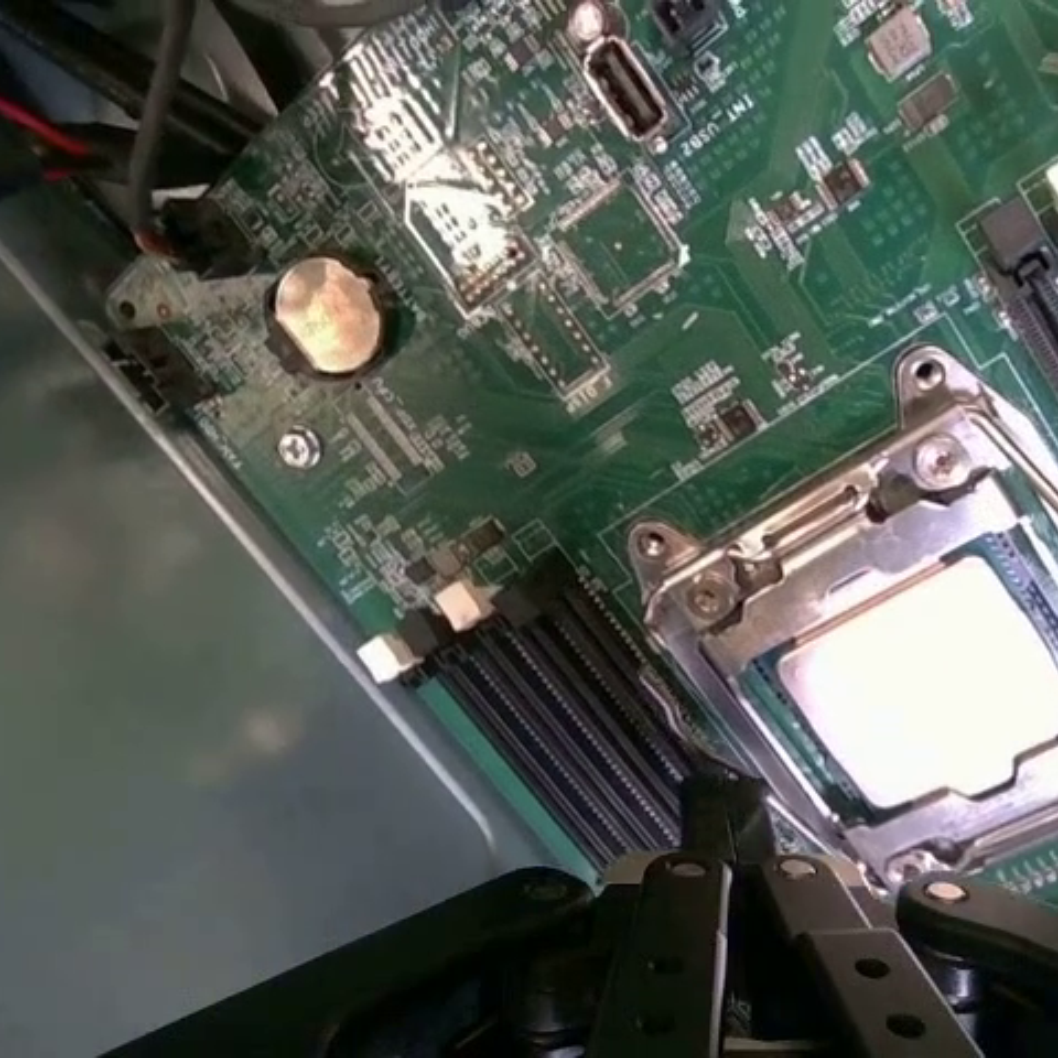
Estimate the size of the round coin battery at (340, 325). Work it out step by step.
Real size: about 2.1 cm
Opposite edges: (293, 262), (369, 362)
Size in pixels = sqrt((369 - 293)^2 + (362 - 262)^2) = 126 px
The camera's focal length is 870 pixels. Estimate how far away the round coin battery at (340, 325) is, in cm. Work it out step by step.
Depth = focal length * real size / size in pixels = 870 * 2.1 / 126 = 14.5 cm
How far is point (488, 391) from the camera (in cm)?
15.7
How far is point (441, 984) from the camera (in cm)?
8.6
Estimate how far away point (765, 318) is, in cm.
14.4
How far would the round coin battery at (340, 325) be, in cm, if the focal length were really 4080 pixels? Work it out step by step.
Depth = focal length * real size / size in pixels = 4080 * 2.1 / 126 = 68.0 cm
